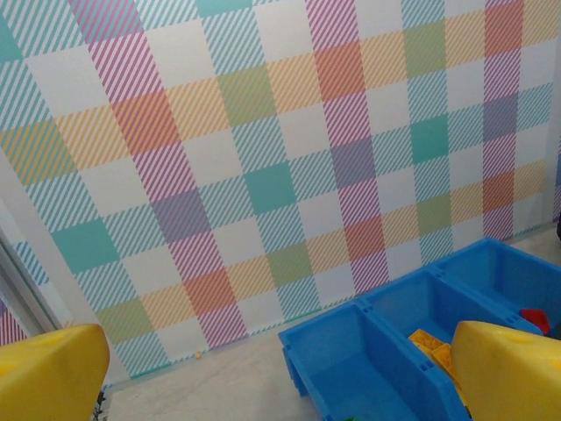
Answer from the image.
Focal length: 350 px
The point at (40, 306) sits 60.4 centimeters from the camera.
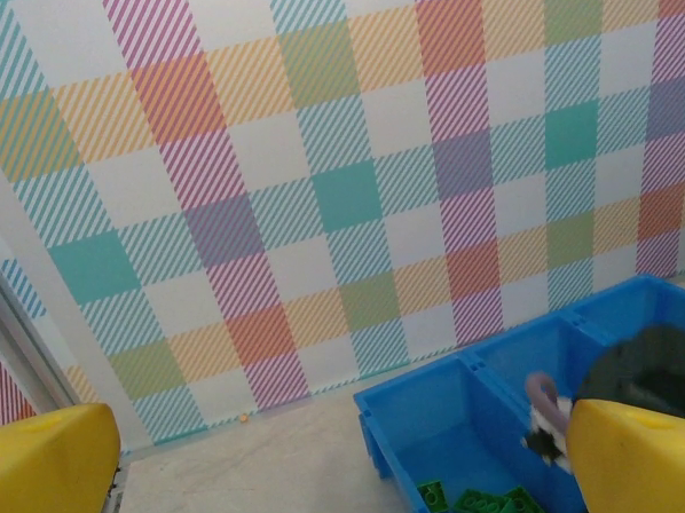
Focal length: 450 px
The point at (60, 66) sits 48.5 centimeters from the camera.
